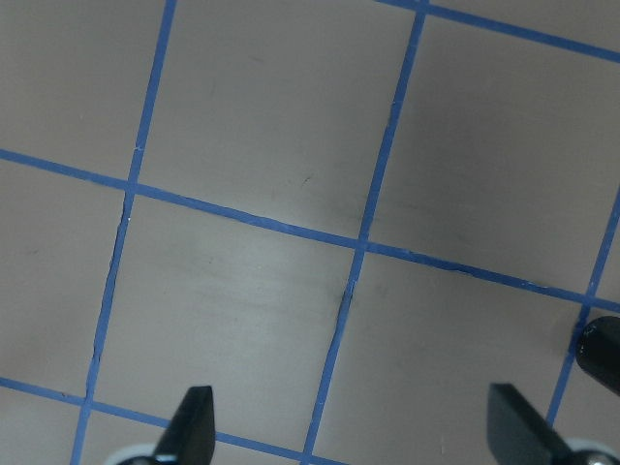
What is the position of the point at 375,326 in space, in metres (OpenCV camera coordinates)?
(0.063, 0.099, 0.466)

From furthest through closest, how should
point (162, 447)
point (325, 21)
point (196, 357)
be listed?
point (196, 357) > point (325, 21) > point (162, 447)

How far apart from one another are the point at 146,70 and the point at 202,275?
0.697ft

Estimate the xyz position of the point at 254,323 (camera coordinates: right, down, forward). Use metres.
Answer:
(-0.062, 0.095, 0.467)

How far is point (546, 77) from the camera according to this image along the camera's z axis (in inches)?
17.31

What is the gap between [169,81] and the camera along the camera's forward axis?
444 millimetres

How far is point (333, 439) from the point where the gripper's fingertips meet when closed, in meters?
0.357

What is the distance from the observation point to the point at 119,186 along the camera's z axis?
1.492 feet

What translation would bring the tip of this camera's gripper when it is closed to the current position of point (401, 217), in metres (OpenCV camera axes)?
(0.077, -0.073, 0.294)

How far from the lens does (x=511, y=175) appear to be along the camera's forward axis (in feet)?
1.474

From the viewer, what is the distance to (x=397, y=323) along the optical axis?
46.5 cm

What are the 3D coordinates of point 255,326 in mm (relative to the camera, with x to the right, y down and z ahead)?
(-62, 100, 467)

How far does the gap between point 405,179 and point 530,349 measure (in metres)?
0.221

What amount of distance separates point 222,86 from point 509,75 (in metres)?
0.283

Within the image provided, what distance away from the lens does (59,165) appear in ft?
1.487

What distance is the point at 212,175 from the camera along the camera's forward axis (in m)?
0.452

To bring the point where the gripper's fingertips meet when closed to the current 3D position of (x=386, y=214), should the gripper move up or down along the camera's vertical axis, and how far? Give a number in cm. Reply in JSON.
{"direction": "up", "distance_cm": 7.6}

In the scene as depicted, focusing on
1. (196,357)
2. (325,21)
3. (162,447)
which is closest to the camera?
(162,447)

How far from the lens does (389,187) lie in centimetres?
45.2

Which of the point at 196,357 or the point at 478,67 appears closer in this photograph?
the point at 478,67

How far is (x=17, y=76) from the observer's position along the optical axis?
1.460ft

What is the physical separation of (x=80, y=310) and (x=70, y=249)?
6.5 cm

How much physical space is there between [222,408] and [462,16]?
46.7cm

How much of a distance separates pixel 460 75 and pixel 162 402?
456 mm

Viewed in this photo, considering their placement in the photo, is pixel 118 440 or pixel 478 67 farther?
pixel 118 440

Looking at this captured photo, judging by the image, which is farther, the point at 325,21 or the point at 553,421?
the point at 553,421

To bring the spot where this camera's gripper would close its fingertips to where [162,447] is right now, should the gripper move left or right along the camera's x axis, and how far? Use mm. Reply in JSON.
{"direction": "left", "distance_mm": 50}
